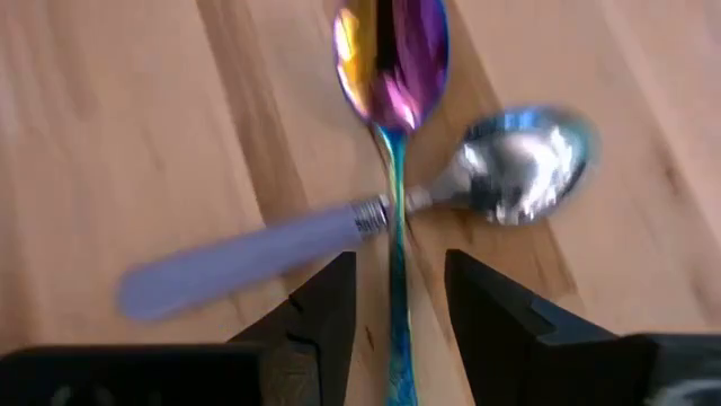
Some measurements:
Which way should I jog the tool to line it up with the silver spoon near (495, 179), left or right? Answer in JSON. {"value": "right"}
In the wrist camera, up or down from the end effector centerline, how far is the silver spoon near (495, 179) (m)? Answer in JSON. Count down as positive. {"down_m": -0.024}
camera to the silver spoon near (495, 179) distance pls
(Unit: m) Answer in JSON. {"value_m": 0.109}
